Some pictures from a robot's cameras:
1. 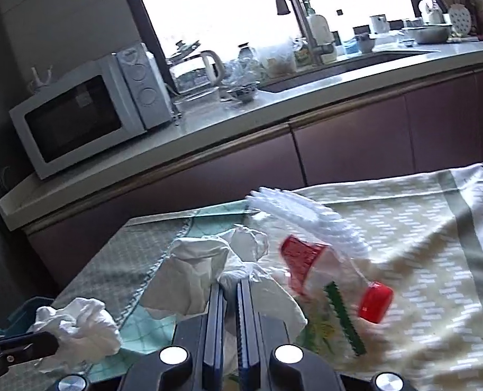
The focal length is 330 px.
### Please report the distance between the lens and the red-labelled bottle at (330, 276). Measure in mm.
231

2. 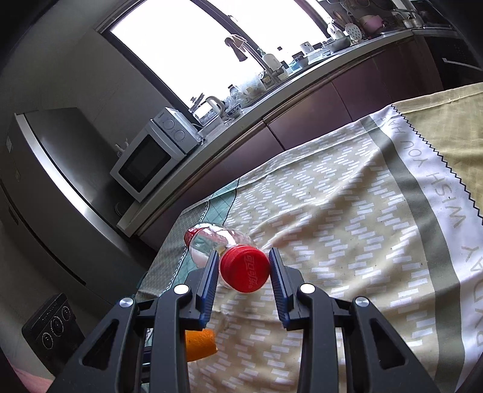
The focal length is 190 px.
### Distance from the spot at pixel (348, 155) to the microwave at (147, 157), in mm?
840

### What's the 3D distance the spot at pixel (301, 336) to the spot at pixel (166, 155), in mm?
861

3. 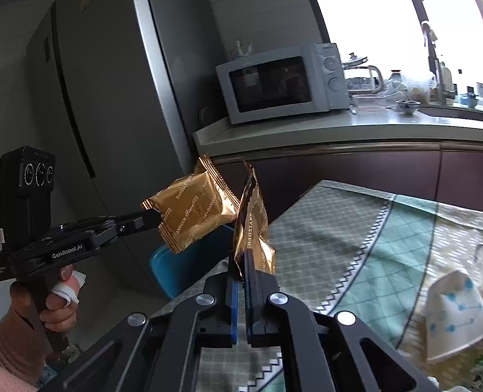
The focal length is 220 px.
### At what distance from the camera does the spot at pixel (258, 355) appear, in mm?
166

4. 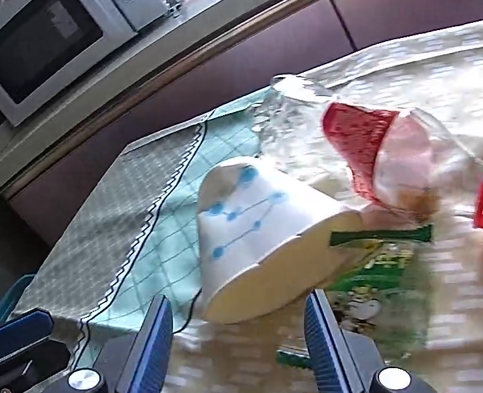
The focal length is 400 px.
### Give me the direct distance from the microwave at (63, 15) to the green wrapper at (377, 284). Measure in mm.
829

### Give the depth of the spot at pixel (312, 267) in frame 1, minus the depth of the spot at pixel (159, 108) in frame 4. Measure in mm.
-436

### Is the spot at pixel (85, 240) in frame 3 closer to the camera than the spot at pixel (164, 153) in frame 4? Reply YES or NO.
YES.

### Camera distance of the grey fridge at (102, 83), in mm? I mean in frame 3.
543

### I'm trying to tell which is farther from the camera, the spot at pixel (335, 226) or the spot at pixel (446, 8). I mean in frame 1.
spot at pixel (446, 8)

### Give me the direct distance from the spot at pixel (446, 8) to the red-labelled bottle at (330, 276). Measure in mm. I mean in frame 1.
1720

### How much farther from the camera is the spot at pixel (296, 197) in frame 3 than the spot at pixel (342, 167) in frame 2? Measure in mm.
432

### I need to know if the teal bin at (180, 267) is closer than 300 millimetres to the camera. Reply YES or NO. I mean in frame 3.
NO.

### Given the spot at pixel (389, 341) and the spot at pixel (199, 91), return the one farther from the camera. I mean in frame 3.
spot at pixel (199, 91)

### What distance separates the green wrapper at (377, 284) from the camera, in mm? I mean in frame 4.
152

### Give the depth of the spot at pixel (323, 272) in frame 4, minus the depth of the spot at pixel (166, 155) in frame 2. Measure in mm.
-592

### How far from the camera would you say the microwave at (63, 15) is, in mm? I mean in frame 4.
725

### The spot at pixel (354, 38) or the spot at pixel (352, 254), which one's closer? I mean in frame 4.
spot at pixel (352, 254)

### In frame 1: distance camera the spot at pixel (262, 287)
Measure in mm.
136

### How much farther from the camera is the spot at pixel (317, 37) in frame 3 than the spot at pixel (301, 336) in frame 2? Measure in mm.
697

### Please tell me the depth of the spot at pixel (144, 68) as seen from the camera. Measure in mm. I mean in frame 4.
630

